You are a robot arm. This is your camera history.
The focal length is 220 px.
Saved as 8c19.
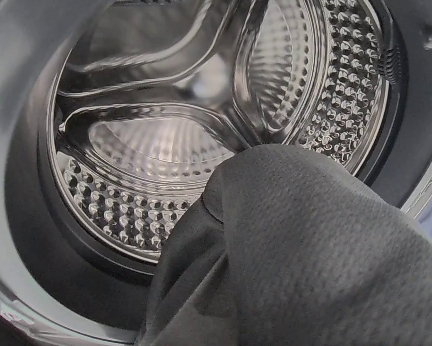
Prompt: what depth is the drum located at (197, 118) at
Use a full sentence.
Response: From the lens, the drum located at (197, 118) is about 35.9 centimeters away.

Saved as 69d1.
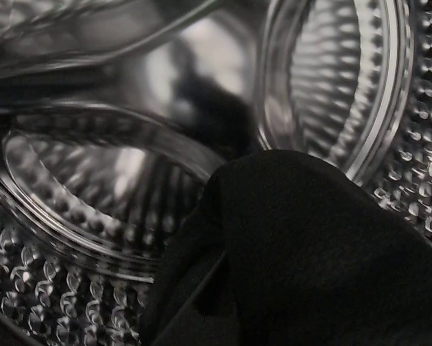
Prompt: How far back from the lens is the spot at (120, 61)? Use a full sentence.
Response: In camera coordinates, the spot at (120, 61) has a depth of 13.0 centimeters.

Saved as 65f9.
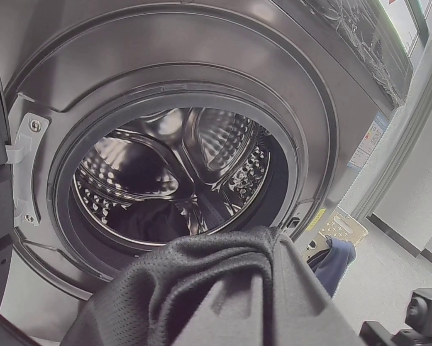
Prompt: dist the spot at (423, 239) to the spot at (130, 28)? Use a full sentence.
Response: The distance from the spot at (423, 239) to the spot at (130, 28) is 262.2 centimeters.

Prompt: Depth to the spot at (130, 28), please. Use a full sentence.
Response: The scene depth at the spot at (130, 28) is 14.4 centimeters.

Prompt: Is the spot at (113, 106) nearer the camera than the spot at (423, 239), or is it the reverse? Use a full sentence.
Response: Weighing the spot at (113, 106) against the spot at (423, 239) for camera distance, the nearer is the spot at (113, 106).

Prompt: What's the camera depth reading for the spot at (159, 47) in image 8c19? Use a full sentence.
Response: The spot at (159, 47) in image 8c19 has a depth from the camera of 27.0 centimeters.

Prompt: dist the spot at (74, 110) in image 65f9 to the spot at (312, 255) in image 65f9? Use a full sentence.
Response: As the crow flies, the spot at (74, 110) in image 65f9 to the spot at (312, 255) in image 65f9 is 70.3 centimeters.

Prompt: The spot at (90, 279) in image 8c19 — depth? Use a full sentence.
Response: The camera is separated from the spot at (90, 279) in image 8c19 by 13.8 centimeters.

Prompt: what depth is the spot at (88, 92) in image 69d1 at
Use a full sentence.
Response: Measured from the camera, the spot at (88, 92) in image 69d1 is 14.4 centimeters away.

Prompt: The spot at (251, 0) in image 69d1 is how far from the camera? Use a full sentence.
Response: The depth of the spot at (251, 0) in image 69d1 is 11.5 centimeters.

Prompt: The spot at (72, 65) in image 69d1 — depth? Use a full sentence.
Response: The estimated depth of the spot at (72, 65) in image 69d1 from the camera is 13.3 centimeters.

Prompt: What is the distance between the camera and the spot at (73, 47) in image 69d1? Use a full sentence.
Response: Measured from the camera, the spot at (73, 47) in image 69d1 is 12.6 centimeters away.

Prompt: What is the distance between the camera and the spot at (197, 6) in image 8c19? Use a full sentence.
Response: Measured from the camera, the spot at (197, 6) in image 8c19 is 24.7 centimeters away.

